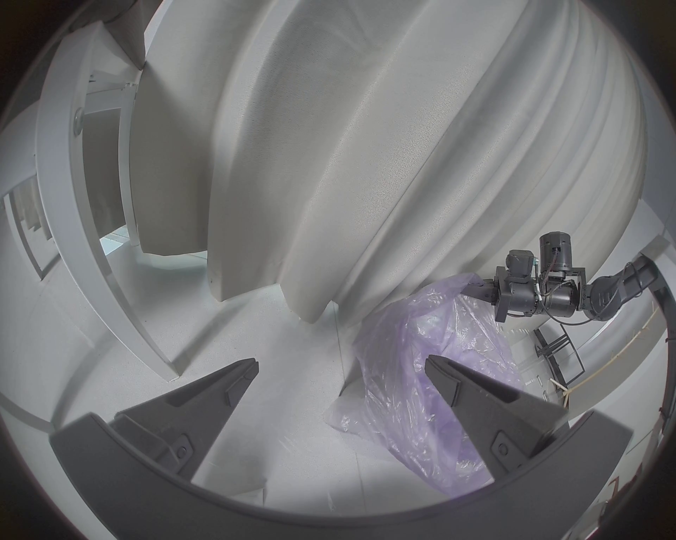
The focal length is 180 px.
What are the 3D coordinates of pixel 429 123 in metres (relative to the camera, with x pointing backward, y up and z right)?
(-0.171, 0.184, 0.114)

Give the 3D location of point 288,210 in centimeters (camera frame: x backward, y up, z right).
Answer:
(-33.0, 11.5, -9.3)

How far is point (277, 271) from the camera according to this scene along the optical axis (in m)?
0.428

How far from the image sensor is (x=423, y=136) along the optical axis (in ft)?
0.596

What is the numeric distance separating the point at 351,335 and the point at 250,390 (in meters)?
0.277

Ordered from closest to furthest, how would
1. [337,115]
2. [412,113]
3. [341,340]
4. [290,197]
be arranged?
[412,113] < [337,115] < [290,197] < [341,340]

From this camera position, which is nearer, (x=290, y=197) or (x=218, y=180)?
(x=218, y=180)

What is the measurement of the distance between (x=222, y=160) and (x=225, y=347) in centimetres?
35.7

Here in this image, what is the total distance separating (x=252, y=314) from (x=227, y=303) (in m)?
0.070

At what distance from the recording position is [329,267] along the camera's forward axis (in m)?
0.330

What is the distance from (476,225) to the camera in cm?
29.1

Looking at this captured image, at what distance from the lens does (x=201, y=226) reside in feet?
1.137

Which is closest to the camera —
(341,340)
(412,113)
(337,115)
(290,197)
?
(412,113)

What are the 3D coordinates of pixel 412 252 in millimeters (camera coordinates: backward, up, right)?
(-318, 34, 138)

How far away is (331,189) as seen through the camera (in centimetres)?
27.5

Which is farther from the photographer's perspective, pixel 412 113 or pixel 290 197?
pixel 290 197

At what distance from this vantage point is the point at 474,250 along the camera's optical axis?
0.311 metres

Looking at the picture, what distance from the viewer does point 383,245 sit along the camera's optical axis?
1.123 feet

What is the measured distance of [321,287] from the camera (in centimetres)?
35.8

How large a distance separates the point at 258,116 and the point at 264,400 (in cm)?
47.4

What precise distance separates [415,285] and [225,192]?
0.380 metres

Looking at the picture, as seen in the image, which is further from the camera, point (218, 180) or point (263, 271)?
point (263, 271)

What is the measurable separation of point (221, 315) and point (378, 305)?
378mm
